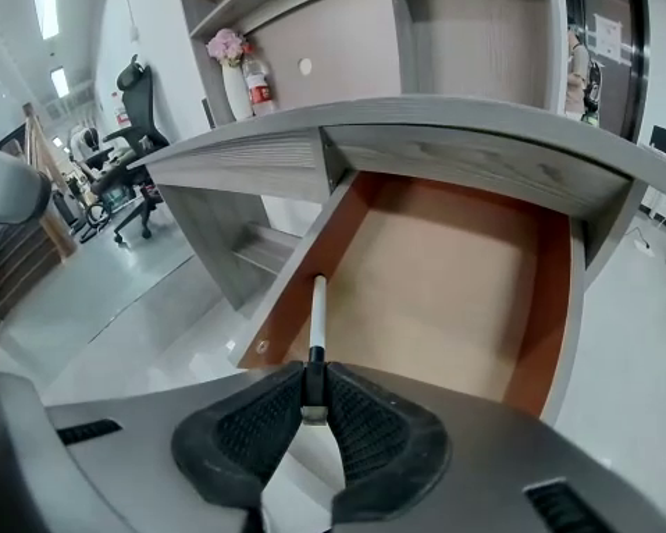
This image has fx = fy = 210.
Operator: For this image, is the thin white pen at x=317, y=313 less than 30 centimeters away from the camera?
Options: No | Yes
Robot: Yes
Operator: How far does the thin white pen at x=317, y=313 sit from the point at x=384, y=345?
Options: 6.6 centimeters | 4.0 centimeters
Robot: 6.6 centimeters
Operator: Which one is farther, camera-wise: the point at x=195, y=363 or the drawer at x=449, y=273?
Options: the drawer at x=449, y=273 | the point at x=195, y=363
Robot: the point at x=195, y=363
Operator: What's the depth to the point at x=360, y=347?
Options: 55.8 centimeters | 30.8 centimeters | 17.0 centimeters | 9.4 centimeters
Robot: 17.0 centimeters
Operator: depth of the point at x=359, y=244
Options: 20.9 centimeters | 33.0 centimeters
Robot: 20.9 centimeters
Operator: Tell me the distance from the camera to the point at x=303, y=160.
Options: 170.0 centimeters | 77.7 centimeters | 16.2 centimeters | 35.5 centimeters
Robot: 16.2 centimeters
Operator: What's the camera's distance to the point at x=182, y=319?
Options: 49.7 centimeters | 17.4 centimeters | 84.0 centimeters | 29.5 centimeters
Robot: 84.0 centimeters
